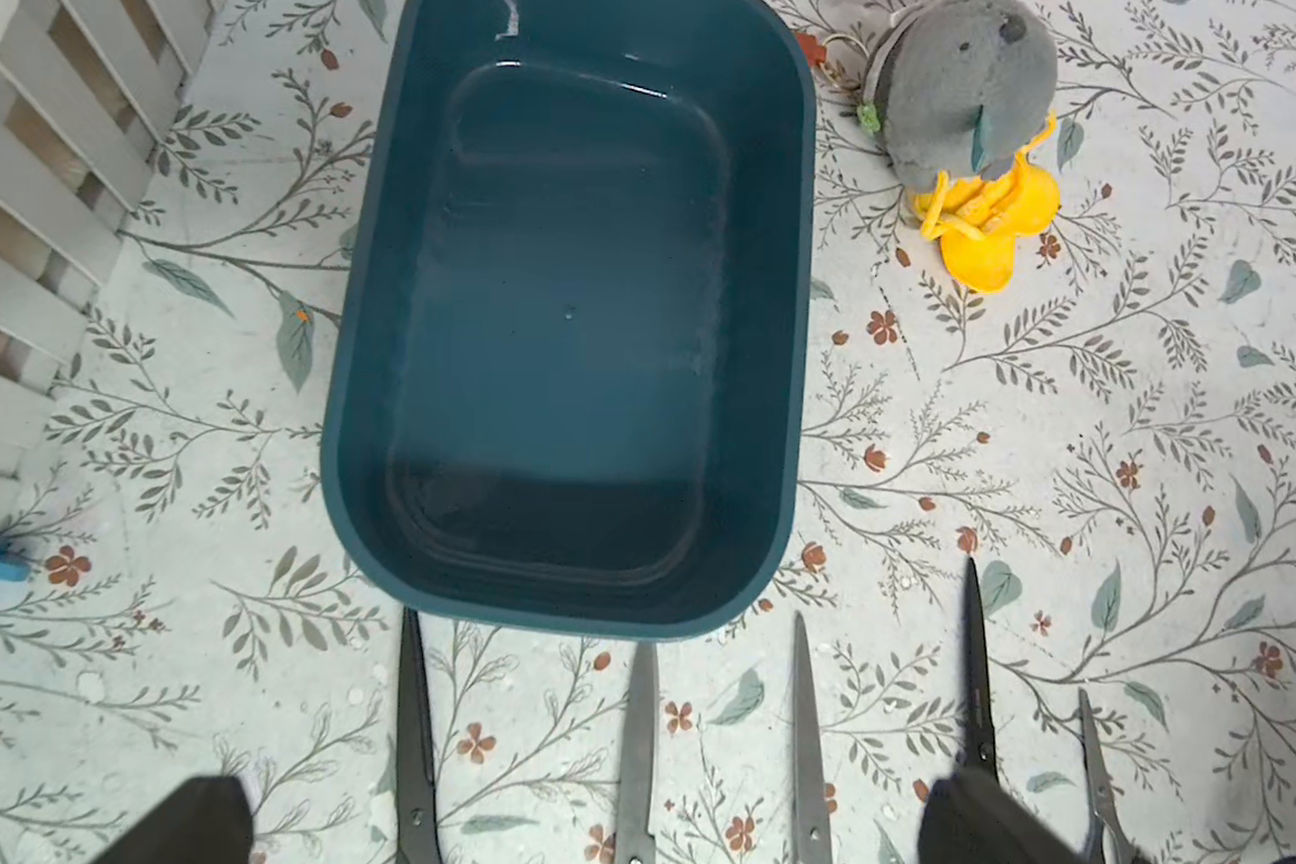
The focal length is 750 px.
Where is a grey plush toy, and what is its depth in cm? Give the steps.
Pixel: (964, 60)
Opposite edges: (909, 7), (1012, 162)
Apparent size = √((1012 - 909)² + (162 - 7)²) = 186 px
Actual size ≈ 7.8 cm
Depth = focal length × actual size / apparent size = 750 × 7.8 / 186 = 31.5 cm
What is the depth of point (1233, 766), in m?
0.342
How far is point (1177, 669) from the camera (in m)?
0.346
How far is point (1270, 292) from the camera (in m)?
0.392
